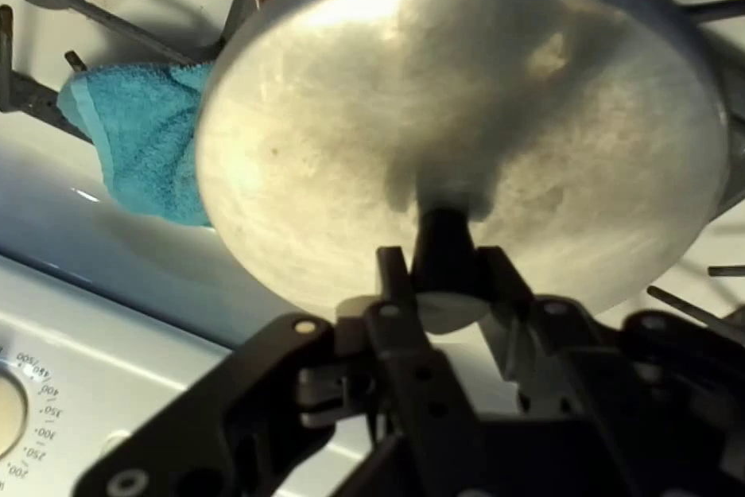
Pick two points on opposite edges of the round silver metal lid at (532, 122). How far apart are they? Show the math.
Actual size ~ 13.4 cm
Edges: (197, 127), (729, 120)
Apparent size = sqrt((729 - 197)**2 + (127 - 120)**2) = 532 px
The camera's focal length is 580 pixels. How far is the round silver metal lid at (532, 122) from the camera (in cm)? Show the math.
Depth = focal length * actual size / apparent size = 580 * 13.4 / 532 = 14.6 cm
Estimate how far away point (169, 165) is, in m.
0.353
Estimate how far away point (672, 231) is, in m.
0.167
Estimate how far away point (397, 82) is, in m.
0.141
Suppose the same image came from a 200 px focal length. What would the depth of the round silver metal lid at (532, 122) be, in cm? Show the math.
Depth = focal length * actual size / apparent size = 200 * 13.4 / 532 = 5.0 cm
